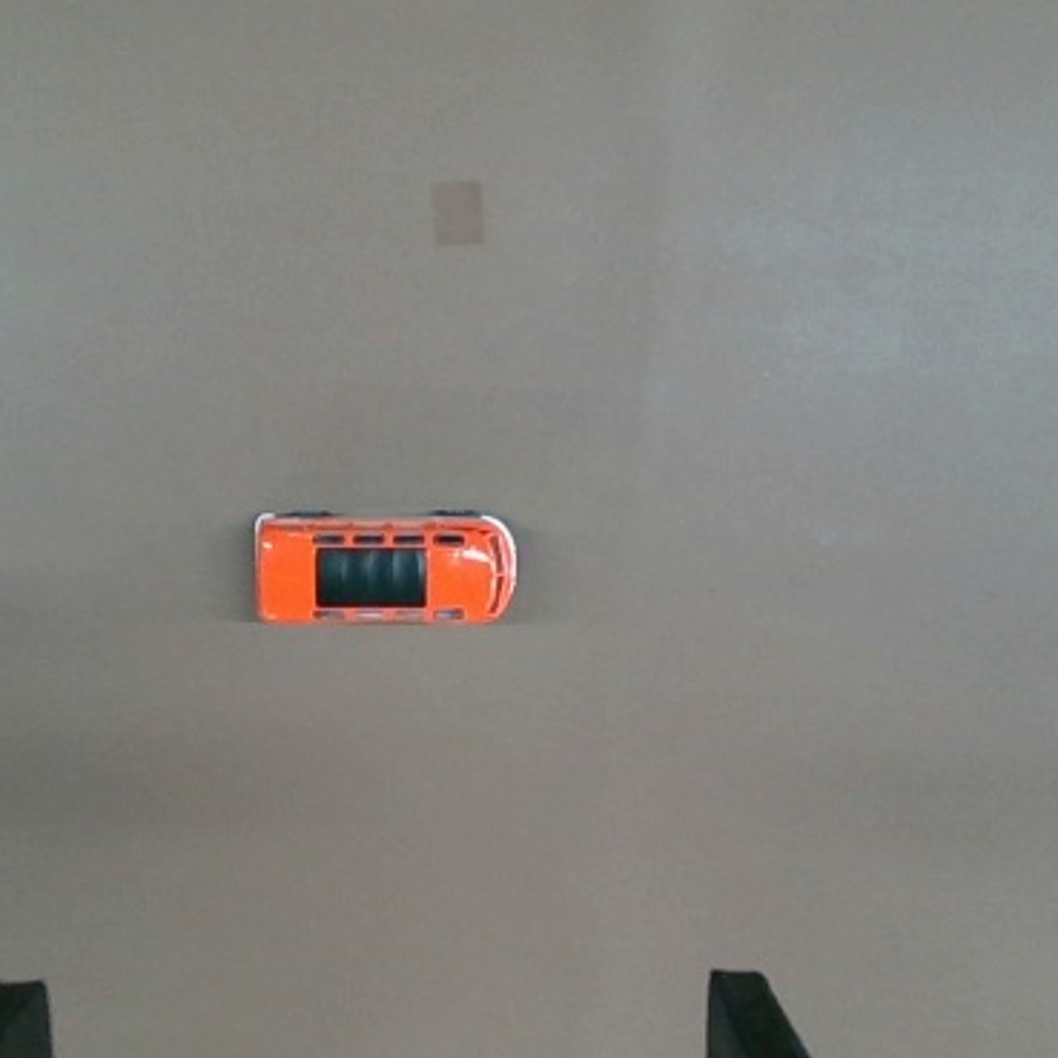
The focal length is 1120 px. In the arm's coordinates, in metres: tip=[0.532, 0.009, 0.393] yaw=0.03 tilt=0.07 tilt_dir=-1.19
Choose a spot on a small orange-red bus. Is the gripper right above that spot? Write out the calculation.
Small orange-red bus: pixel (382, 574)
Where the gripper would land: (415, 596)
Offset right in the image ≈ -0.015 m
Offset up in the image ≈ 0.009 m
Image right, in the arm's axes = (cos(yaw), sin(yaw)) = (cos(0.03), sin(0.03)) = (1.000, 0.030)
Image up, in the arm's axes = (-sin(yaw), cos(yaw)) = (-0.030, 1.000)
Move = offset right × image right + offset up × image up = -0.015 × (1.000, 0.030) + 0.009 × (-0.030, 1.000) = (-0.015, 0.009) m
Target = tip + move = (0.532, 0.009) + (-0.015, 0.009) = (0.517, 0.018) m
Distance to move = √((-0.015)² + 0.009²) = 0.017 m
Lined up (within 0.02 m)? 0.017 < 0.02, so yes
